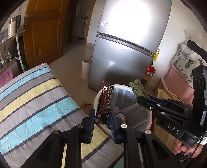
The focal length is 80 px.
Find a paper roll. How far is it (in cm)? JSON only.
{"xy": [86, 68], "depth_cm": 91.6}
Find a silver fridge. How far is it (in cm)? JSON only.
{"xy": [122, 51], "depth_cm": 53.2}
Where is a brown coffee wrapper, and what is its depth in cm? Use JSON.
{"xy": [105, 102], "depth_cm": 12.7}
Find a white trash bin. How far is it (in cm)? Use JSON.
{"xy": [150, 120], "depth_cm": 25.2}
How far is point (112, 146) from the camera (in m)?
0.142
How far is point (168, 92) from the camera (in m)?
0.490
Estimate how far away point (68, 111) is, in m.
0.177
